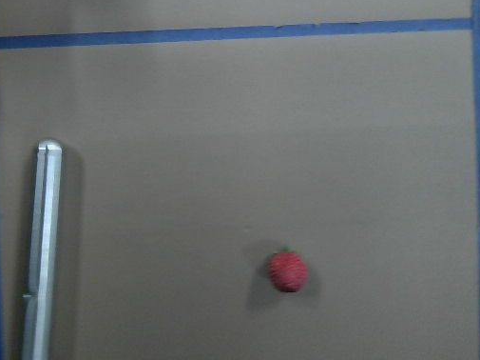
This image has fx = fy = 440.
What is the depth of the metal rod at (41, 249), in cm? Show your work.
Actual span ~ 1.8 cm
Edges: (31, 249), (55, 251)
Span in the image = sqrt((55 - 31)**2 + (251 - 249)**2) = 24 px
Distance = focal length * actual span / span in the image = 440 * 1.8 / 24 = 33.0 cm
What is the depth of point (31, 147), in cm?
35.2
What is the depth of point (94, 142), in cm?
35.3
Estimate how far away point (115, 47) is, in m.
0.353
